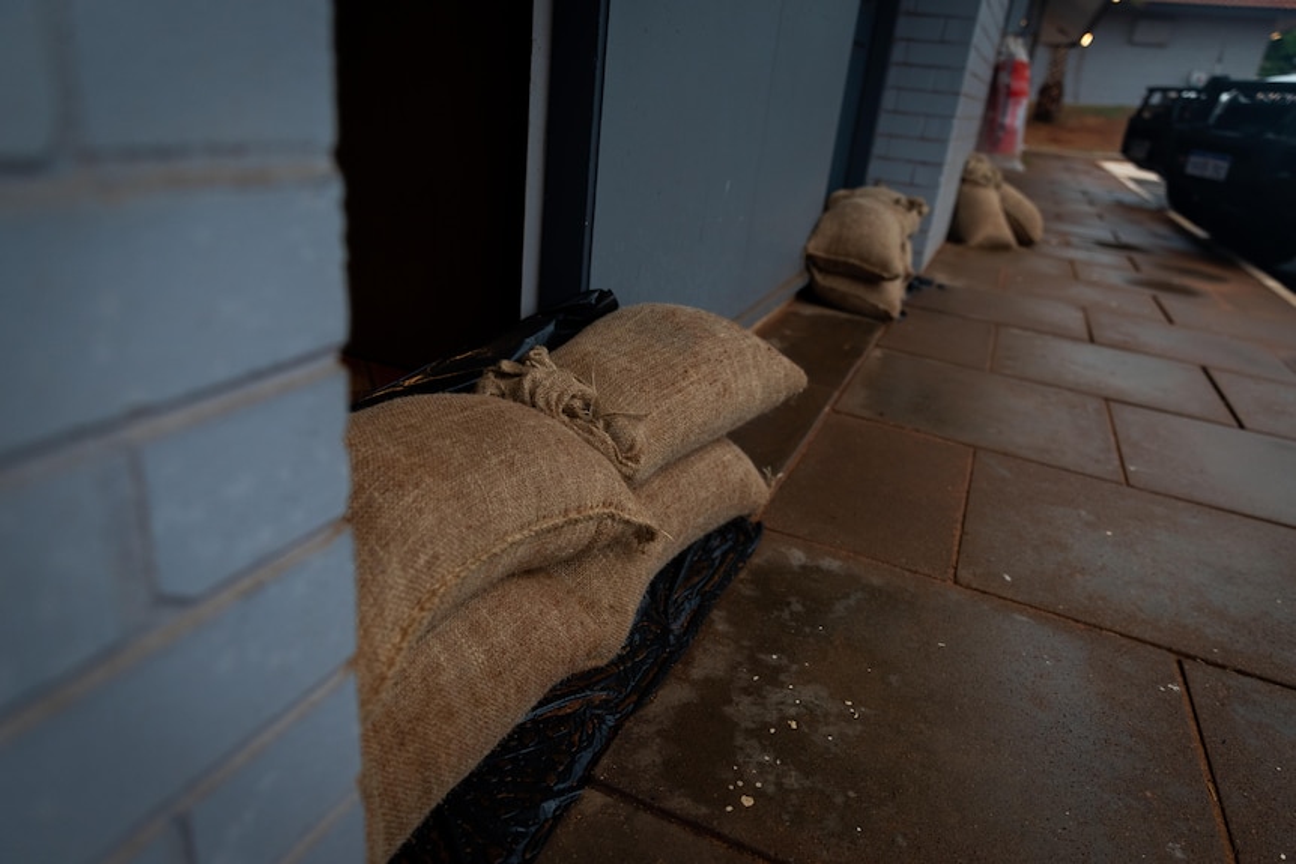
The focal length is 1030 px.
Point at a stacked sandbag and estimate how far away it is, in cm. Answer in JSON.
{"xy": [865, 250], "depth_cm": 236.6}
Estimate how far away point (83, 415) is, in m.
0.557
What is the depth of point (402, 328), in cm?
153.9
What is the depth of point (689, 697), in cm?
109.6
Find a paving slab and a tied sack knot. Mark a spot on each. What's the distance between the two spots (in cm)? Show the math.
Paving slab: at (985, 412), depth ≈ 191.6 cm
Tied sack knot: at (569, 406), depth ≈ 110.1 cm
Offset in the image plane ≈ 71.4 cm
Depth offset = 191.6 − 110.1 = 81.5 cm
Distance = √(offset in the image plane² + depth offset²) = √(71.4² + 81.5²) = 108.4 cm
